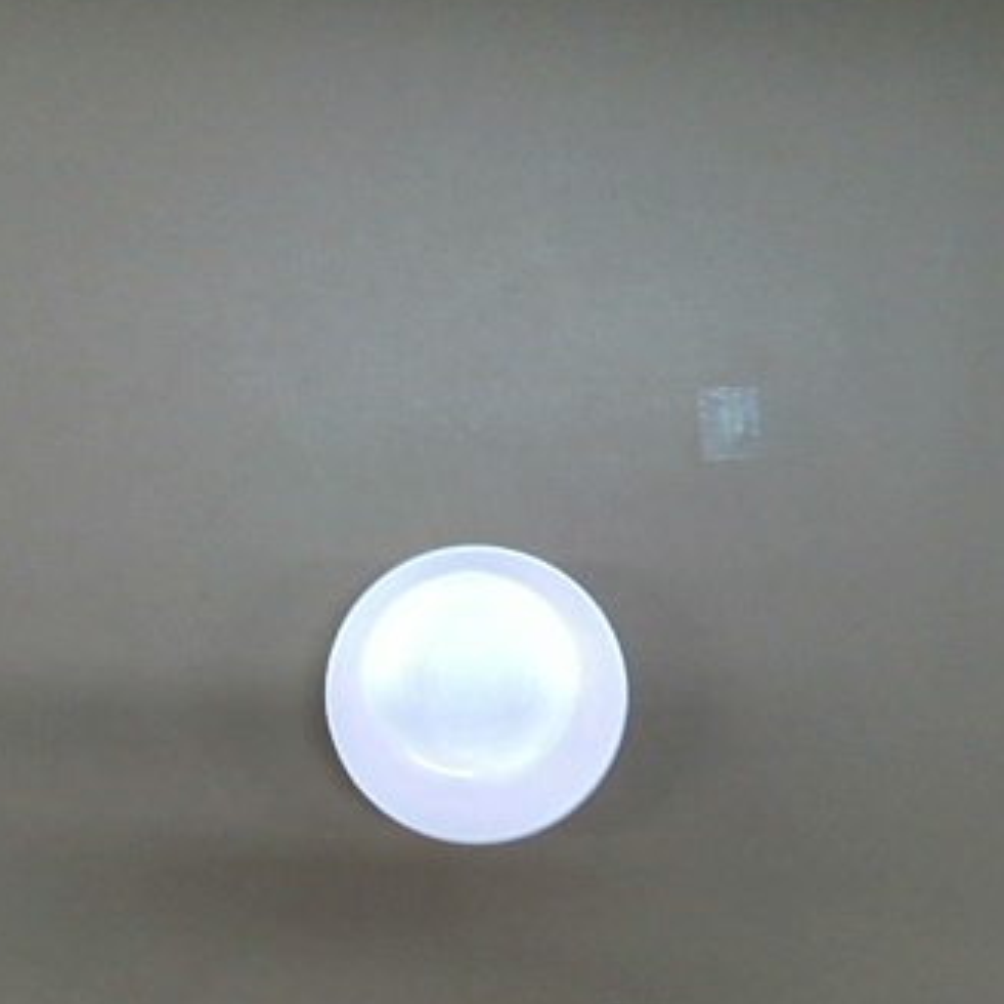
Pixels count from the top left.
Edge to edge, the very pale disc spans 12 cm.
